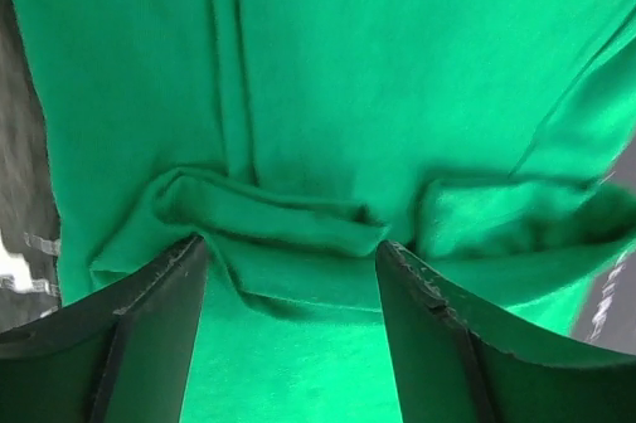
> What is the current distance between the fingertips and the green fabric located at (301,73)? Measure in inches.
2.1
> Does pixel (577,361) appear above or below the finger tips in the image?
below
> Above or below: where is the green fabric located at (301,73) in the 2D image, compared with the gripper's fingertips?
above
